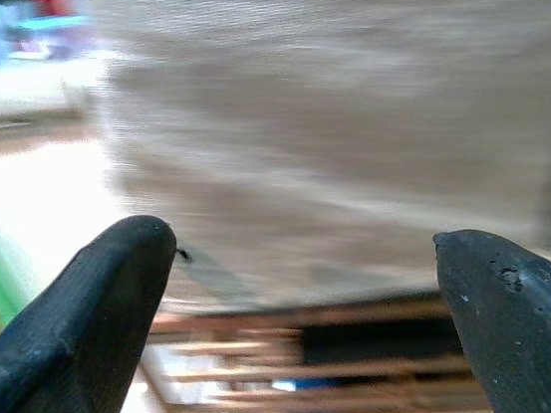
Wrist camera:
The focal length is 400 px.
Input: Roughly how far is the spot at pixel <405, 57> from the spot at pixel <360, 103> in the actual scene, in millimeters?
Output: Around 36 millimeters.
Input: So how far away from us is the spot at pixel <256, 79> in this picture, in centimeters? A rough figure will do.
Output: Around 24 centimeters.
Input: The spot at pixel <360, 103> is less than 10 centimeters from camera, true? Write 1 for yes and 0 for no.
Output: 0
